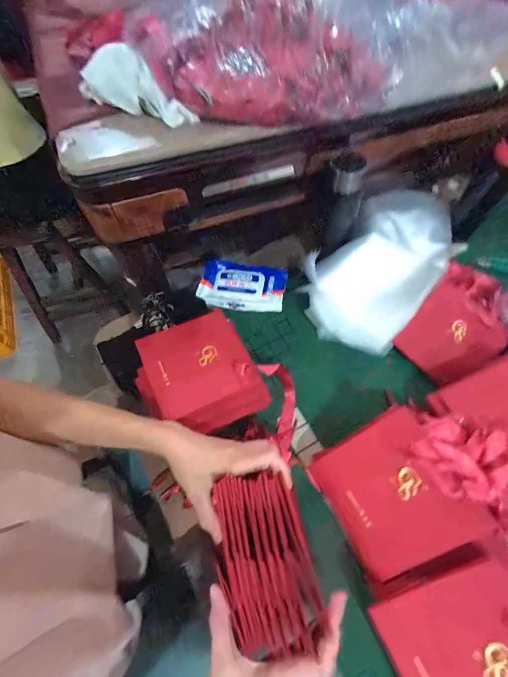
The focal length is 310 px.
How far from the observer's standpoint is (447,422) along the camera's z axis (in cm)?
36.9

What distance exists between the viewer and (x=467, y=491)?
31.6cm

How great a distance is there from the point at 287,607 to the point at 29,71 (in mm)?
1078

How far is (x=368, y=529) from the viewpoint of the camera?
362mm

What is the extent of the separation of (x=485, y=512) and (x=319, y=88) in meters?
0.514

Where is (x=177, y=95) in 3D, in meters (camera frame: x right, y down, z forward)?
(-0.091, -0.293, 0.368)

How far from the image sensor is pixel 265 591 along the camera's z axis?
0.916ft

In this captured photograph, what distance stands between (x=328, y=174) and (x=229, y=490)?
477mm

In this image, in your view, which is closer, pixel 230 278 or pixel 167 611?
pixel 167 611

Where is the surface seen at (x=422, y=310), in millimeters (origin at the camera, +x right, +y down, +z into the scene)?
(291, -48, 527)

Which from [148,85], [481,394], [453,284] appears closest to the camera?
[148,85]

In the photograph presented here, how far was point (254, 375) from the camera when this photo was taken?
0.426m

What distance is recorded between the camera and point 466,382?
1.425ft

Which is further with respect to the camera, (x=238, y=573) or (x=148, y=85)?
(x=148, y=85)

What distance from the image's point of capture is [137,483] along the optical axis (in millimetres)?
478

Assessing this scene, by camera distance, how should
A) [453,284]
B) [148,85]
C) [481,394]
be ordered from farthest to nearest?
[453,284], [481,394], [148,85]

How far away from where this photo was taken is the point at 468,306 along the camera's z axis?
1.660 feet

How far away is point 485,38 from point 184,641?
0.935m

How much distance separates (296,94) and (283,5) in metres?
0.082

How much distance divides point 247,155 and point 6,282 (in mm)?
990

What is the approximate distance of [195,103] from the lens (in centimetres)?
38.0

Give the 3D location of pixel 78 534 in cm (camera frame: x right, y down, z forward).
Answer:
(-17.5, 19.5, 30.4)

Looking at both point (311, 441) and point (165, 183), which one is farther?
point (311, 441)
